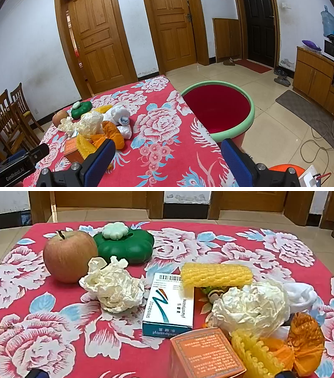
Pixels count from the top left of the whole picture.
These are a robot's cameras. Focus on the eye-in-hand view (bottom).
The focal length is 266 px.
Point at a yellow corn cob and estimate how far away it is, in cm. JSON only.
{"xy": [216, 274], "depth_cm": 27.4}
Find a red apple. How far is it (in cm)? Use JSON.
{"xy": [70, 257], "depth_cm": 29.4}
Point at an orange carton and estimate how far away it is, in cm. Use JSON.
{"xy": [205, 368], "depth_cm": 18.2}
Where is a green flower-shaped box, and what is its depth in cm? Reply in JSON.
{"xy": [125, 246], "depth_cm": 36.4}
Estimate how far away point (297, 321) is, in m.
0.213
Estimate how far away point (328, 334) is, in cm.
27.7
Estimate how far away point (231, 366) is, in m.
0.185
